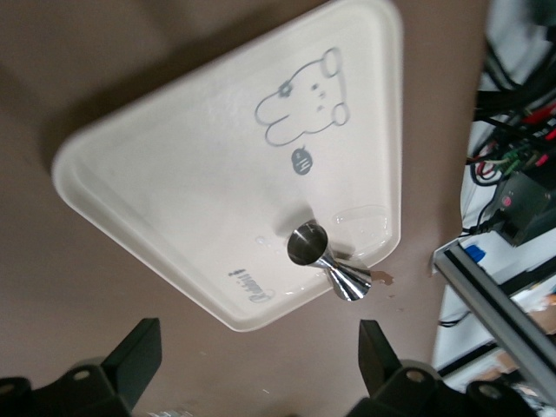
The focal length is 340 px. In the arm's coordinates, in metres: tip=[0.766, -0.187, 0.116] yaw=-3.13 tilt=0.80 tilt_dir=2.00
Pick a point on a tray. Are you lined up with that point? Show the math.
Tray: pixel (174, 174)
Going straight down, the gripper lands at: (200, 192)
Error right in the picture ~ -0.013 m
Error up in the picture ~ 0.022 m
Picture right, in the arm's axes = (cos(yaw), sin(yaw)) = (cos(-3.13), sin(-3.13)) = (-1.000, -0.012)
Picture up, in the arm's axes = (-sin(yaw), cos(yaw)) = (0.012, -1.000)
Move = error right * picture right + error up * picture up = -0.013 * (-1.000, -0.012) + 0.022 * (0.012, -1.000) = (0.013, -0.022) m
New position = tip + move = (0.766, -0.187) + (0.013, -0.022) = (0.779, -0.209) m
Distance to move = sqrt(0.013**2 + (-0.022)**2) = 0.026 m
Lined up (within 0.02 m)? 0.026 >= 0.02, so no
